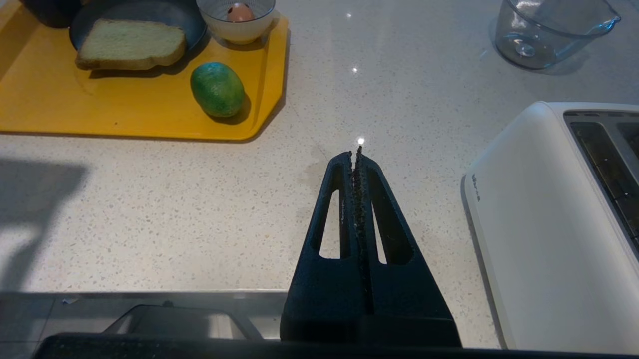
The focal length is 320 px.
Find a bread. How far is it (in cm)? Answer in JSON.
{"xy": [127, 44], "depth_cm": 45.0}
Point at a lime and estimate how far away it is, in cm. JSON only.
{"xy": [216, 84], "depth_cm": 39.0}
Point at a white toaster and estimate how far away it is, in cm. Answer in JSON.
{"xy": [551, 188], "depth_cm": 25.2}
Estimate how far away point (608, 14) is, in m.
0.474
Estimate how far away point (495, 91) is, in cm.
47.8
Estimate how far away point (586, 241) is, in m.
0.221
